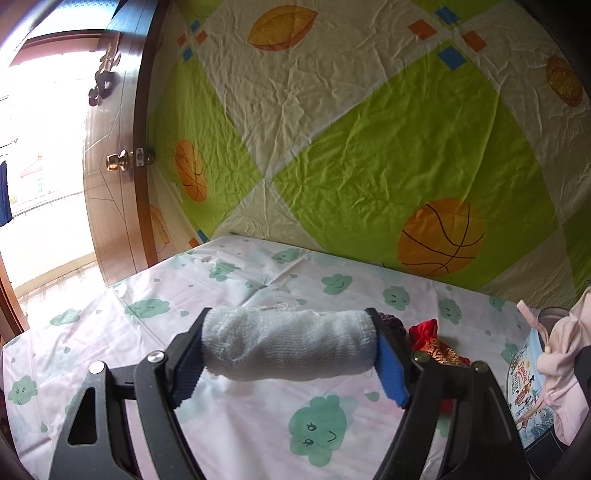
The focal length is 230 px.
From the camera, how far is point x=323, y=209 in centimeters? 37.3 centimetres
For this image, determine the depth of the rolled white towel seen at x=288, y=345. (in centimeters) 8.7 centimetres
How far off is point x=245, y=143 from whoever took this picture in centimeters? 39.0 centimetres
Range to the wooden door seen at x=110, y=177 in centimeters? 58.3 centimetres
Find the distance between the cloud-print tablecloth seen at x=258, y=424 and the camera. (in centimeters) 13.9 centimetres
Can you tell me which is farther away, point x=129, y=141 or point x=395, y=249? point x=129, y=141
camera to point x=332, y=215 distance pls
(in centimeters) 37.1 centimetres
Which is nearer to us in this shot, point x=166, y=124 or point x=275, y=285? point x=275, y=285
